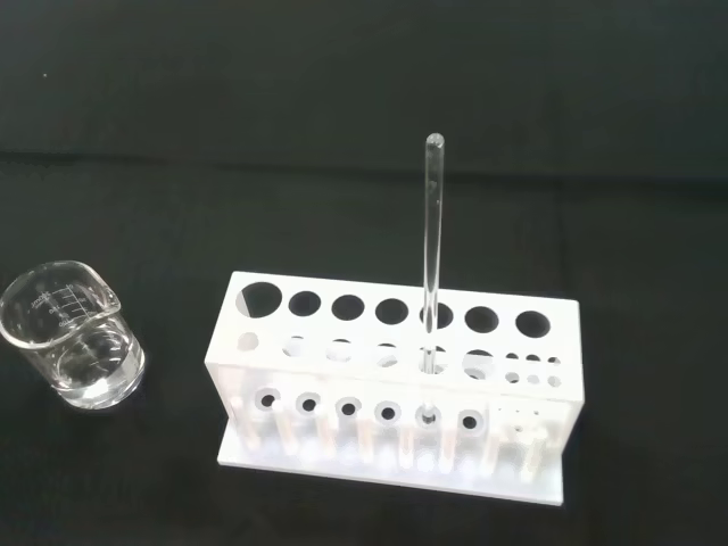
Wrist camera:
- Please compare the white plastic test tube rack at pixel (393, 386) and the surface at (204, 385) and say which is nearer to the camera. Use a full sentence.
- Out of the white plastic test tube rack at pixel (393, 386) and the surface at (204, 385), closest to the camera is the white plastic test tube rack at pixel (393, 386).
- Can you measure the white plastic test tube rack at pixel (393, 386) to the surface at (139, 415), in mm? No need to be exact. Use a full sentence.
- The distance of the white plastic test tube rack at pixel (393, 386) from the surface at (139, 415) is about 201 millimeters.
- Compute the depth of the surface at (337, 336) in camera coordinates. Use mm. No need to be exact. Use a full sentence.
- In camera coordinates, the surface at (337, 336) has a depth of 435 millimeters.
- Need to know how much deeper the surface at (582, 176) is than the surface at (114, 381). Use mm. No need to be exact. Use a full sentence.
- The range offset of the surface at (582, 176) beyond the surface at (114, 381) is 130 millimeters.
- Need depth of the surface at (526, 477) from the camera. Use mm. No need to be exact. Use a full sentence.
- The distance from the camera to the surface at (526, 477) is 454 millimeters.
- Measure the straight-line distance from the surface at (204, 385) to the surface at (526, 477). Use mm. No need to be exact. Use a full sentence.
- The distance of the surface at (204, 385) from the surface at (526, 477) is about 238 millimeters.
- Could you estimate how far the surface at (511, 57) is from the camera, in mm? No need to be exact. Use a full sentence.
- The surface at (511, 57) is at a depth of 737 millimeters.
